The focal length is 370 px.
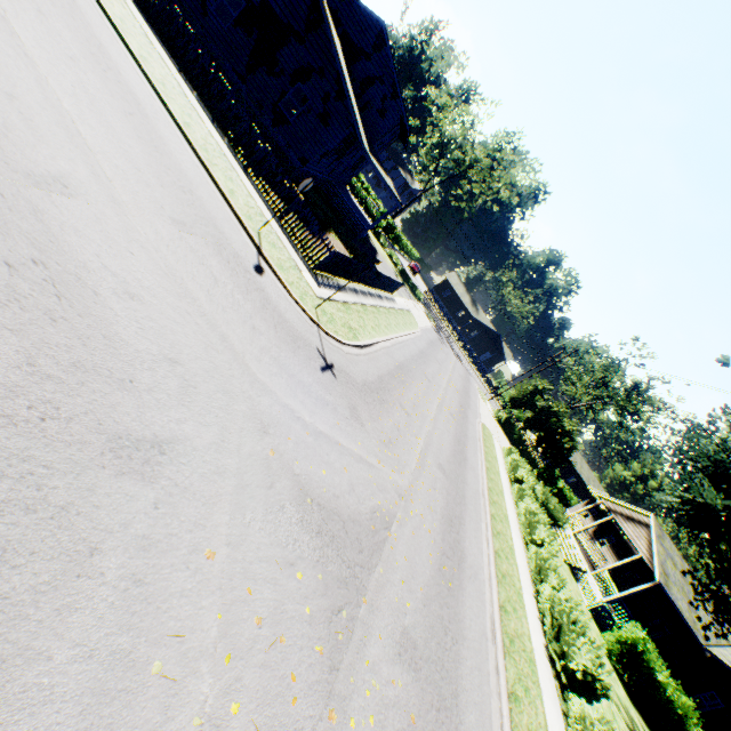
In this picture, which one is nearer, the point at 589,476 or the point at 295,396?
the point at 295,396

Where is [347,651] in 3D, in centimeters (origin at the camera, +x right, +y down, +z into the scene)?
(-26, 413, 527)

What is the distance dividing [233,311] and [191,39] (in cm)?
1423

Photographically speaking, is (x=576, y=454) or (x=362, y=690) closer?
(x=362, y=690)

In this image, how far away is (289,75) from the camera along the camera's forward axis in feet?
62.6

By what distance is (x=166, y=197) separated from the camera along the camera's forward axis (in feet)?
27.0

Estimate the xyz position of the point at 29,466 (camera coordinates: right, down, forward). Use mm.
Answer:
(-3102, 932, 3371)

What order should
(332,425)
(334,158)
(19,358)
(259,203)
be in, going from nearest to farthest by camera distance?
(19,358)
(332,425)
(259,203)
(334,158)

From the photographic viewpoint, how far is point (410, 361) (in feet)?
67.5

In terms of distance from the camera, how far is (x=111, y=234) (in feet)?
19.9

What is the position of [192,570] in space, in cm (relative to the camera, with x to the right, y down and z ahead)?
(-193, 228, 407)

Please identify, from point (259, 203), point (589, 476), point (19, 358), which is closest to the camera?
point (19, 358)

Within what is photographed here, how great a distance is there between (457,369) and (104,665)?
3706cm

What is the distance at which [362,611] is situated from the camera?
5.99 metres

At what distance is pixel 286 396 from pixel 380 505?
3.37m

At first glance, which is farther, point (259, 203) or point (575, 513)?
point (575, 513)

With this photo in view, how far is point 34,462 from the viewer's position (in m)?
3.43

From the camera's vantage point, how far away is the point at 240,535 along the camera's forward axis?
4.85 meters

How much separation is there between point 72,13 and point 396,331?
1691 cm

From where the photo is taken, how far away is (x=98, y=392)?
4328mm

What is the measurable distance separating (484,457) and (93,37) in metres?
24.1

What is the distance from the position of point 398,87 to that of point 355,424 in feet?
91.2

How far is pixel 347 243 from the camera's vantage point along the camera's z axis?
82.7ft
